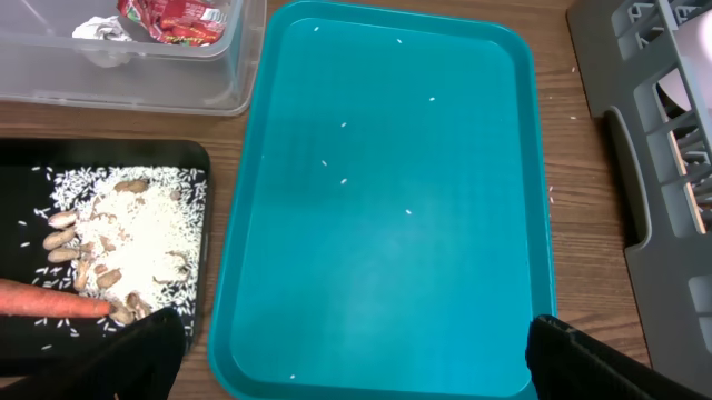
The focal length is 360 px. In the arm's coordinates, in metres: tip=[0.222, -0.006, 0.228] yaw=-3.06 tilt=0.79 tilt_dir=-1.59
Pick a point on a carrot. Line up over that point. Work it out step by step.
Carrot: pixel (28, 300)
Where the gripper would land: (327, 324)
Error right in the image: about -0.235 m
Error up in the image: about 0.014 m
Image right, in the arm's axes = (cos(yaw), sin(yaw)) = (cos(-3.06), sin(-3.06)) = (-0.997, -0.082)
Image up, in the arm's axes = (-sin(yaw), cos(yaw)) = (0.082, -0.997)
Move = error right * image right + error up * image up = -0.235 * (-0.997, -0.082) + 0.014 * (0.082, -0.997) = (0.235, 0.005) m
New position = tip + move = (0.222, -0.006) + (0.235, 0.005) = (0.457, -0.001) m
Distance to move = sqrt(0.235^2 + 0.005^2) = 0.235 m
Lined up before moving (within 0.02 m)? 0.235 >= 0.02, so no
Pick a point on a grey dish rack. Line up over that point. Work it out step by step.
Grey dish rack: pixel (629, 56)
Where the gripper would land: (327, 324)
Error right in the image: about 0.302 m
Error up in the image: about 0.267 m
Image right, in the arm's axes = (cos(yaw), sin(yaw)) = (cos(-3.06), sin(-3.06)) = (-0.997, -0.082)
Image up, in the arm's axes = (-sin(yaw), cos(yaw)) = (0.082, -0.997)
Move = error right * image right + error up * image up = 0.302 * (-0.997, -0.082) + 0.267 * (0.082, -0.997) = (-0.279, -0.291) m
New position = tip + move = (0.222, -0.006) + (-0.279, -0.291) = (-0.057, -0.297) m
Distance to move = sqrt((-0.279)^2 + (-0.291)^2) = 0.403 m
Lined up before moving (within 0.02 m)? 0.403 >= 0.02, so no
